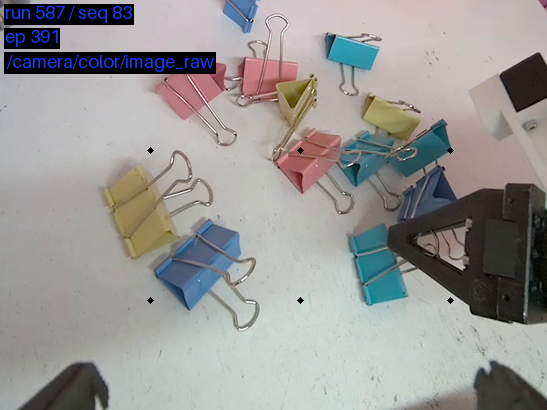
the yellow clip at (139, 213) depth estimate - 10.7 inches.
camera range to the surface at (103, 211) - 11.1 inches.
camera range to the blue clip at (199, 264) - 10.4 inches.
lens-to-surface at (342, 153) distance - 13.8 inches.
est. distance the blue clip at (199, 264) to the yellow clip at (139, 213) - 2.0 inches.
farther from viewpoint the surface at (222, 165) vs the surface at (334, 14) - The surface at (334, 14).
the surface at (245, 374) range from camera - 10.7 inches.
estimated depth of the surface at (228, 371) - 10.6 inches.
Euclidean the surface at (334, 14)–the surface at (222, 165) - 9.4 inches.
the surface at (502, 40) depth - 21.2 inches.
